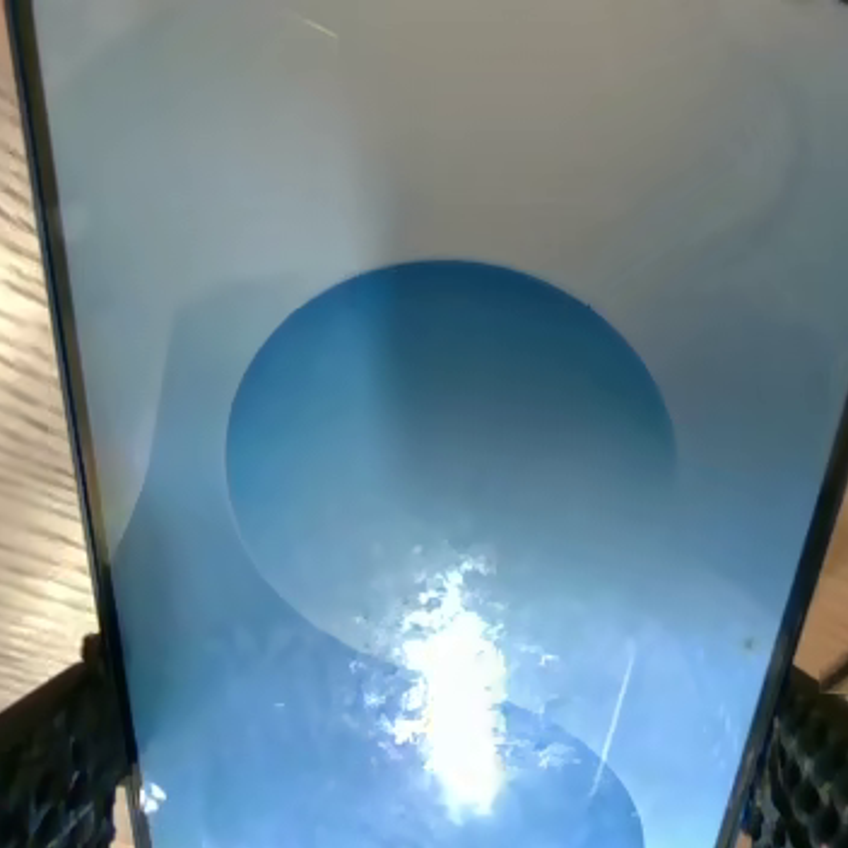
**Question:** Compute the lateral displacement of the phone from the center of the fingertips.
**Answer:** Right 0.8 cm

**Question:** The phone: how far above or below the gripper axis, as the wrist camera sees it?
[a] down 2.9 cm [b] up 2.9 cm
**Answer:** b

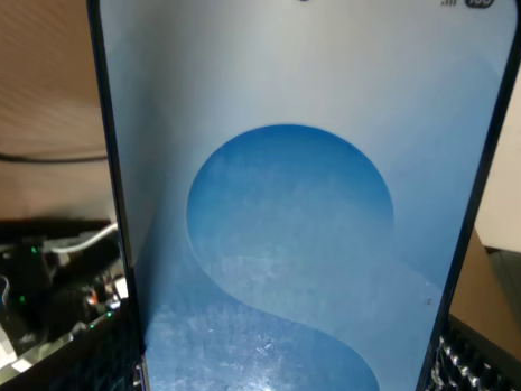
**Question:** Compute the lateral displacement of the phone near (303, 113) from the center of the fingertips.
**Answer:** Right 0.4 cm

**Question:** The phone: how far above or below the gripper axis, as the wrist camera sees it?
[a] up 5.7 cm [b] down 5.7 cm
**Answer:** a

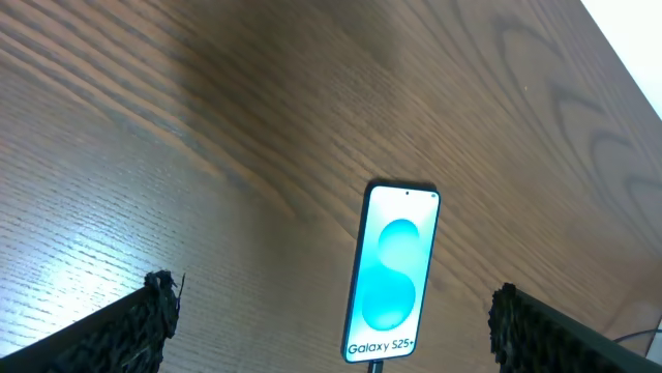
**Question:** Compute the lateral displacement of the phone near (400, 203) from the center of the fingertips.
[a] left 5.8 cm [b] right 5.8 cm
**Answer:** b

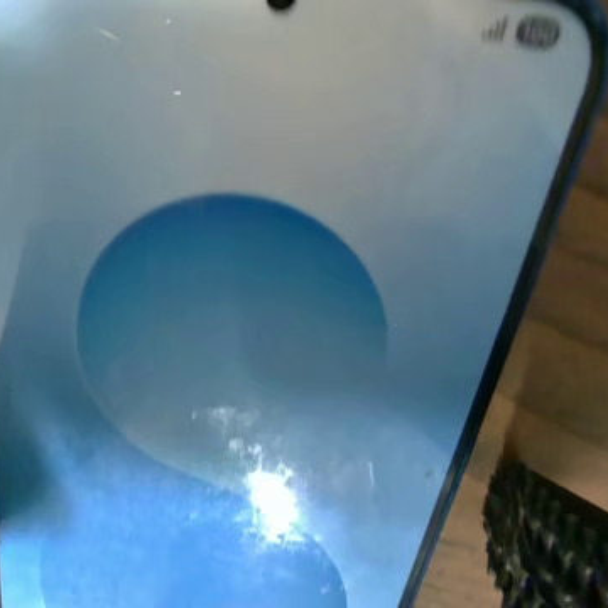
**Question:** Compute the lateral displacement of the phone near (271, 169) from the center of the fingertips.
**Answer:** Right 0.5 cm

